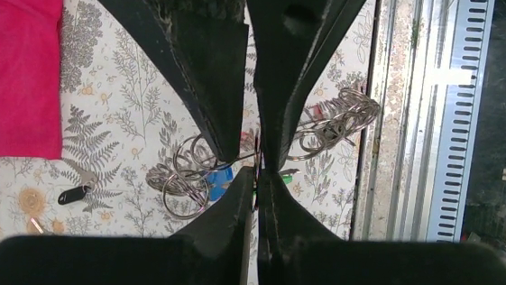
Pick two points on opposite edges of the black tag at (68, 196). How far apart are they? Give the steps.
Physical size ~ 4.8 cm
Edge pixels: (58, 200), (88, 190)
Size in pixels = sqrt((88 - 58)**2 + (200 - 190)**2) = 32 px
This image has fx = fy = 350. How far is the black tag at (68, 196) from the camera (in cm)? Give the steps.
Distance from the camera = focal length * physical size / size in pixels = 350 * 4.8 / 32 = 52.5 cm
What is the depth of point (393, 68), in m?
0.430
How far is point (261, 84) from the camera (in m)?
0.096
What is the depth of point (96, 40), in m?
0.484
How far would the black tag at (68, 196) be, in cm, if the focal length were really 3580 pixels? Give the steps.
Distance from the camera = focal length * physical size / size in pixels = 3580 * 4.8 / 32 = 537.0 cm
